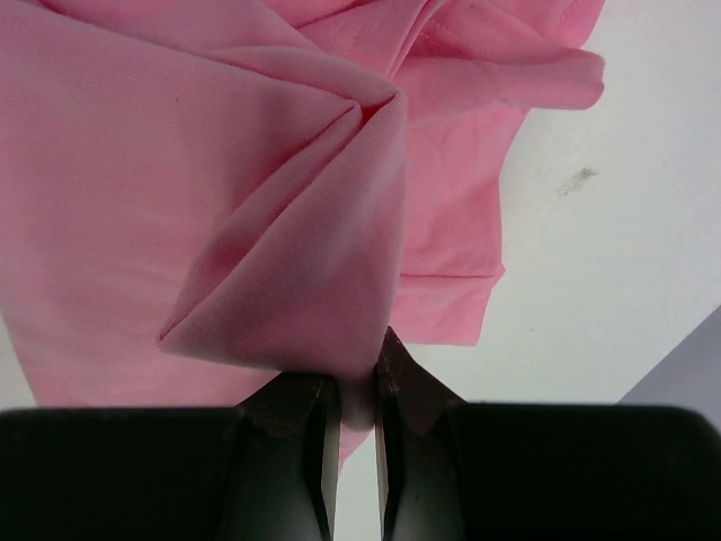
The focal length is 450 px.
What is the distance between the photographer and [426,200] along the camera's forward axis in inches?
8.32

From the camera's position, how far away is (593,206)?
0.27 m

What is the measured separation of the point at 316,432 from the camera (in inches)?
2.90

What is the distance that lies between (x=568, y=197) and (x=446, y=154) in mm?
101

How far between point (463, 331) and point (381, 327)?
182mm

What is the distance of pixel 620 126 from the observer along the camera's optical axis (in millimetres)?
229

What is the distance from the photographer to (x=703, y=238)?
1.068 feet

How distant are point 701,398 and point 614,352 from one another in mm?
135

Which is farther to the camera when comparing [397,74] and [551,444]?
[397,74]

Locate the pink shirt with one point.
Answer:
(225,169)

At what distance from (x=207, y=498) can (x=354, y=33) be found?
141 millimetres

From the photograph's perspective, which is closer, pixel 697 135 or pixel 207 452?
pixel 207 452

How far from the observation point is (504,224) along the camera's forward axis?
25.5 centimetres

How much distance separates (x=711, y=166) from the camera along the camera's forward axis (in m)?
0.27

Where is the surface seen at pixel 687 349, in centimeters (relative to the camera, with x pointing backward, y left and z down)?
(-46.8, -35.4, 8.7)

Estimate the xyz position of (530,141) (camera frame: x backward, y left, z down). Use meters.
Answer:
(-0.219, -0.086, -0.063)

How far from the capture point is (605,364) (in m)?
0.44

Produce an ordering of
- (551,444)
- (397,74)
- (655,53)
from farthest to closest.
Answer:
(655,53) > (397,74) > (551,444)
